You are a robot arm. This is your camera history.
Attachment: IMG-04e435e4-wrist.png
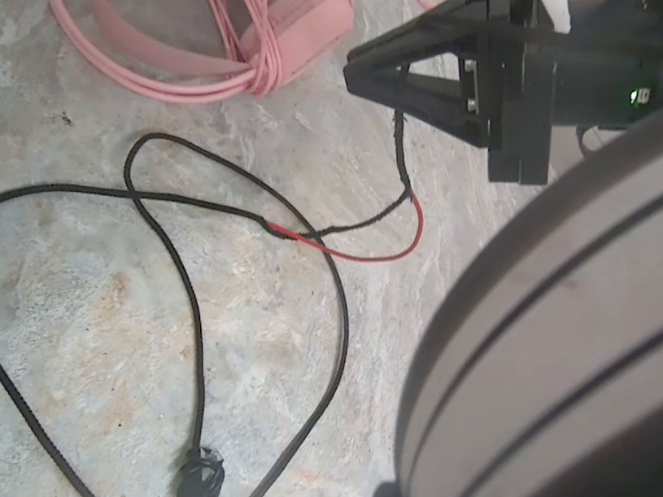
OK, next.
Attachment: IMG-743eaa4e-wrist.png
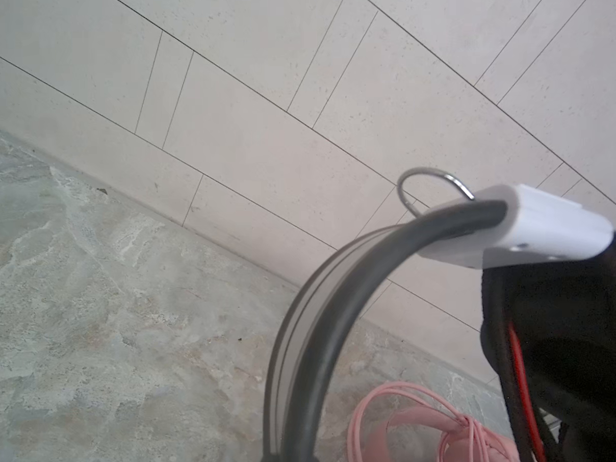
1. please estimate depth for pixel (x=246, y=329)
405 mm.
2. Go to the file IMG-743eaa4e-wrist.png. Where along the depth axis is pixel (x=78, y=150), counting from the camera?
460 mm.
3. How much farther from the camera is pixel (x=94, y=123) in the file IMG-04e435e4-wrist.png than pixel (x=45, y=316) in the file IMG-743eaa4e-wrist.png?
139 mm.
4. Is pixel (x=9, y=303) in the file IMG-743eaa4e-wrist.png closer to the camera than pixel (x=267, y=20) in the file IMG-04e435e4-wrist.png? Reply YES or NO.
YES.
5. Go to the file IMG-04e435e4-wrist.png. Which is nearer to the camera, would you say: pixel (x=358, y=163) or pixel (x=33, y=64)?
Pixel (x=33, y=64).
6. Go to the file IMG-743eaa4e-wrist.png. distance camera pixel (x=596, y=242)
97 mm.
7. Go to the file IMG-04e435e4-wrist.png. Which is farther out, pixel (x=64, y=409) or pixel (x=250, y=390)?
Pixel (x=250, y=390).
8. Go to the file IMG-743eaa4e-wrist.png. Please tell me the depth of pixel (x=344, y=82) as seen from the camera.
431 mm.
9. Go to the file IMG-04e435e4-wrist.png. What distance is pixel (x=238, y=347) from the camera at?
428 mm.
